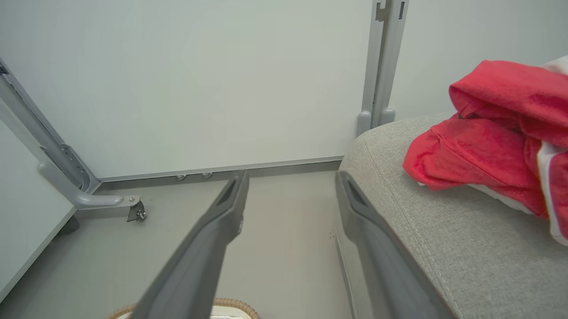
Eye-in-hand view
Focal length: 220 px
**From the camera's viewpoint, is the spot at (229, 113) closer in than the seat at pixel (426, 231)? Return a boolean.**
False

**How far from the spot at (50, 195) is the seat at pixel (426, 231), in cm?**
The distance is about 85.2 cm.

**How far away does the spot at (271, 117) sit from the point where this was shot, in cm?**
Its depth is about 61.1 cm.

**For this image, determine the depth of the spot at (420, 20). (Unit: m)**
Looks like 0.476 m.

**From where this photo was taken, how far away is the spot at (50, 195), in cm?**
Roughly 56.1 cm from the viewpoint.

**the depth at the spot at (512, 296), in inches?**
Around 5.8 in.

